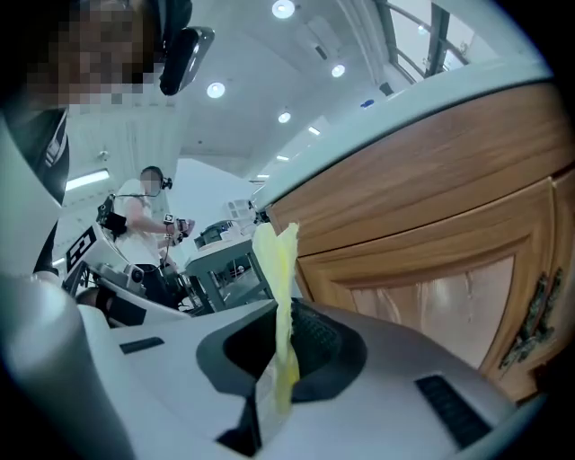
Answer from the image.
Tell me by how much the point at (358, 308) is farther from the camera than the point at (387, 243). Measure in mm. 36 mm
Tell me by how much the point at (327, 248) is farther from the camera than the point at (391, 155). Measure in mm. 56 mm
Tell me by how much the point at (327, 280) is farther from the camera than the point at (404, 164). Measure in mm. 71 mm
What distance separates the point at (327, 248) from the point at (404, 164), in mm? 96 mm
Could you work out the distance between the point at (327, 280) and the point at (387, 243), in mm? 75 mm
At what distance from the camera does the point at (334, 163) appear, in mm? 102 mm
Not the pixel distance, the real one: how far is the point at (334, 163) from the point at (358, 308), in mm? 151 mm
